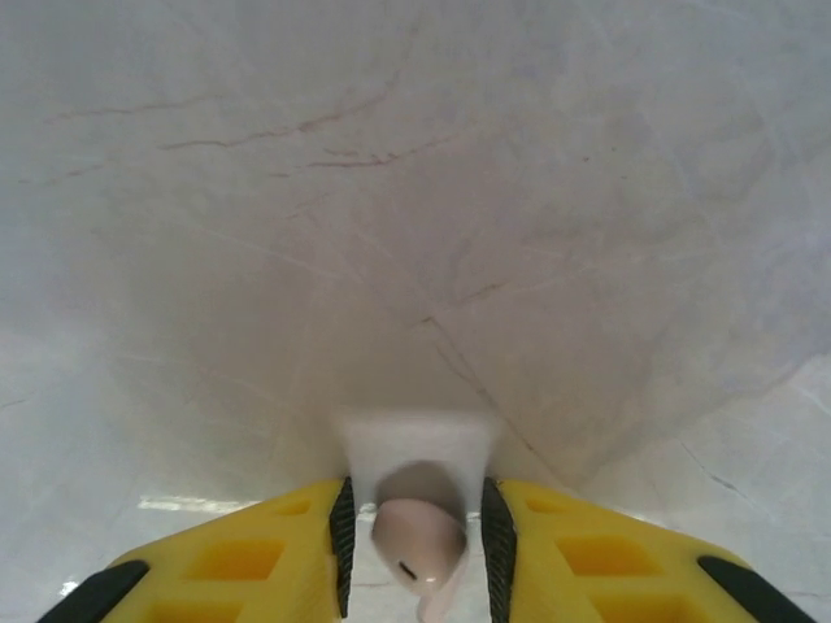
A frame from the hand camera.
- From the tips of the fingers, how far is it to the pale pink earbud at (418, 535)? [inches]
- roughly 0.2 inches
